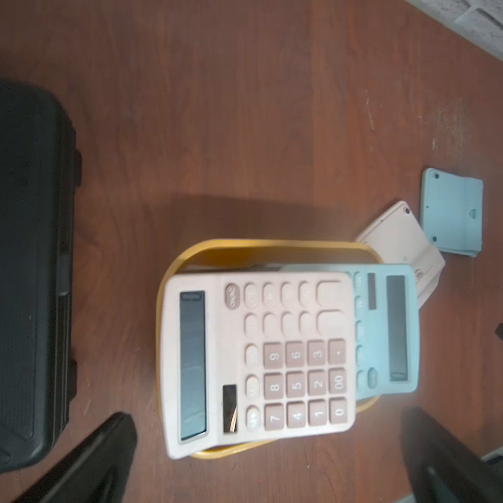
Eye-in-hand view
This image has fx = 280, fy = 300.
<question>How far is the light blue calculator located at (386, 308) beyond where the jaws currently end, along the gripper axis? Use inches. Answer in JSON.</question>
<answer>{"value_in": 6.5}</answer>
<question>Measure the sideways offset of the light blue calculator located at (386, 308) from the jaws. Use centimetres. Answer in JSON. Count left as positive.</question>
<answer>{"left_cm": -11.5}</answer>
